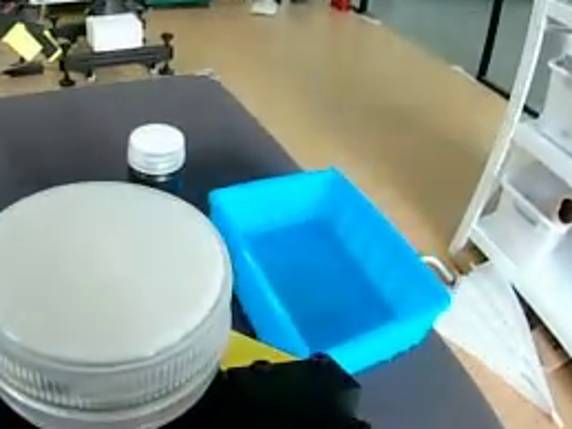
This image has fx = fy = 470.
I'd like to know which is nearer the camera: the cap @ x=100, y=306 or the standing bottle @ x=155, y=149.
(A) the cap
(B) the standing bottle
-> A
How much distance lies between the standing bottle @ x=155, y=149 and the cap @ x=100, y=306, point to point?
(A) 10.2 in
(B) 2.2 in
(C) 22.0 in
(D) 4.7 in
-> A
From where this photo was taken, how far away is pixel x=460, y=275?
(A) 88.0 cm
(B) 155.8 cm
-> B
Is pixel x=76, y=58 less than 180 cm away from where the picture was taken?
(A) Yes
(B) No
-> B
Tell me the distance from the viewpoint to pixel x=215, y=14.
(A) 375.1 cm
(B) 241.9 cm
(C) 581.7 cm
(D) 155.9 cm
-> A
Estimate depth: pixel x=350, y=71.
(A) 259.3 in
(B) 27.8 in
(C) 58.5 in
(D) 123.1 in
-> D
